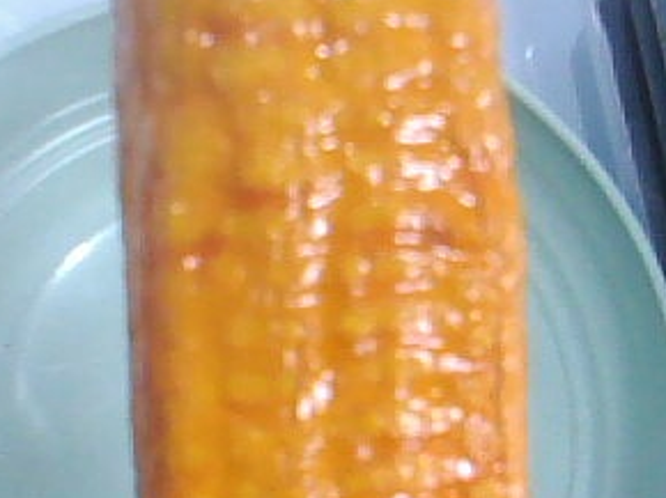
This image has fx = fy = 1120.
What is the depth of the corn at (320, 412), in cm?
9.2
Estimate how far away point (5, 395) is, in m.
0.260
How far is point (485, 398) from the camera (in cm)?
9.1
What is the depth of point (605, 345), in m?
0.276
